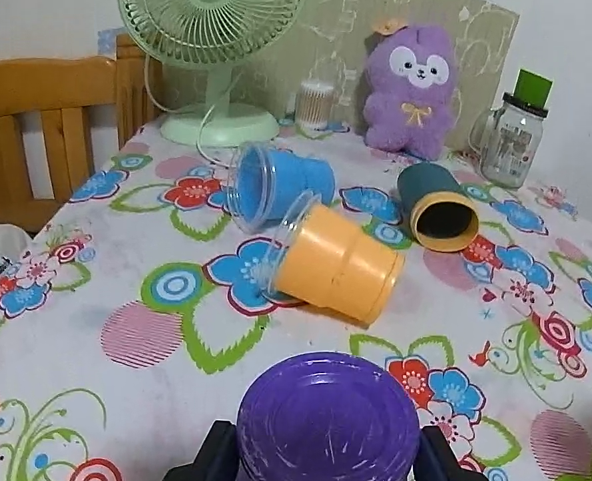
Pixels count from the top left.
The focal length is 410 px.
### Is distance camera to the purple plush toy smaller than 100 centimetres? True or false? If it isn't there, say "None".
true

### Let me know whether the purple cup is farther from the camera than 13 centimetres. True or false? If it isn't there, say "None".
false

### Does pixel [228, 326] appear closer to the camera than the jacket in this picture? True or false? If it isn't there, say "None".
None

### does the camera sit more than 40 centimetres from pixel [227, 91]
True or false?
true

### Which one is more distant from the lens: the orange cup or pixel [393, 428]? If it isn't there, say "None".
the orange cup

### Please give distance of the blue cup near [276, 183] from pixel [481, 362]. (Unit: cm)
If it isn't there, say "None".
about 21.1 centimetres

